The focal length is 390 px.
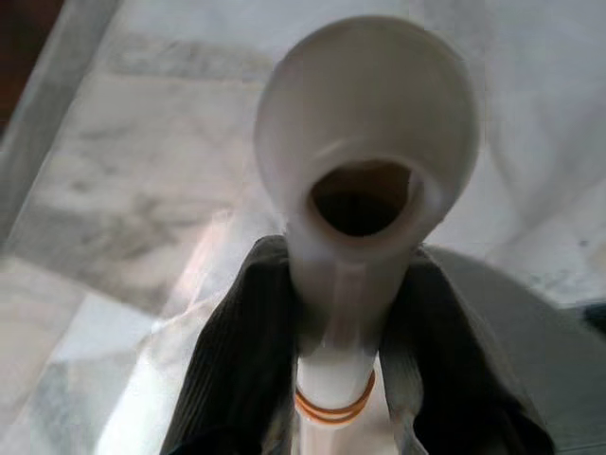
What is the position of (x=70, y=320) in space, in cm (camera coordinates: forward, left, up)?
(62.5, 38.3, -15.6)

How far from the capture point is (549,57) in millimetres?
819

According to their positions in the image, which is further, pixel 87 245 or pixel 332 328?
pixel 87 245

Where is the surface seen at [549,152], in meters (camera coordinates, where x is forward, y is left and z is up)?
(0.785, -0.495, 0.148)

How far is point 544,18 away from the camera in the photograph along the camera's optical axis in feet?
2.681

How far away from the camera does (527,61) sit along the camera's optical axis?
0.808 meters

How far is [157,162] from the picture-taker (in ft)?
2.052

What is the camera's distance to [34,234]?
61.4 centimetres

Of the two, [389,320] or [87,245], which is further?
[87,245]

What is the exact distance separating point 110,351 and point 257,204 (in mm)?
343

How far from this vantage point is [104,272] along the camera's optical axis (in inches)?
24.75

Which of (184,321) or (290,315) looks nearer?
(290,315)

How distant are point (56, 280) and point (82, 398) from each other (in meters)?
0.202

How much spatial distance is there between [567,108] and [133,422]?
1035 mm

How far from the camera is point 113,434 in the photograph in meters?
0.646

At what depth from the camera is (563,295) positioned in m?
0.676

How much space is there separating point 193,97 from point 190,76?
0.109ft
